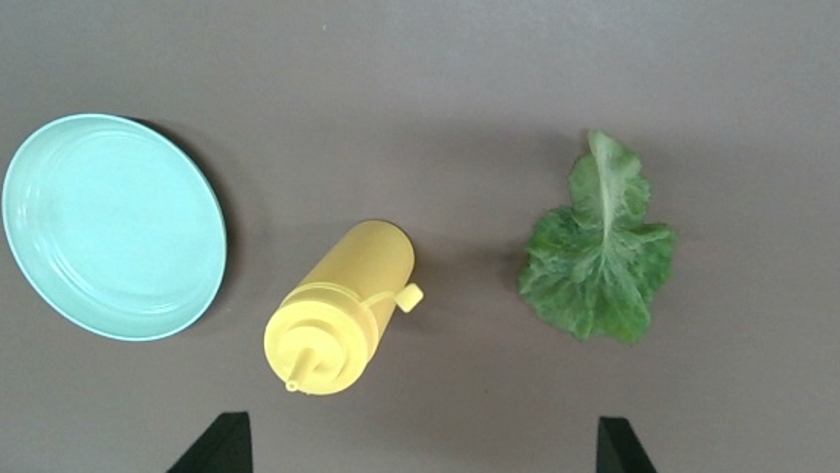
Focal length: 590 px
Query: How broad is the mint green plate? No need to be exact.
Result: roughly 199 millimeters
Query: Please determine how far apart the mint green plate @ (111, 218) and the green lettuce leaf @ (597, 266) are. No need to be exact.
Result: roughly 416 millimeters
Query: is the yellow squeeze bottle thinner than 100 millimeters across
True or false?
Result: true
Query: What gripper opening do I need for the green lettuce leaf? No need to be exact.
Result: roughly 107 millimeters
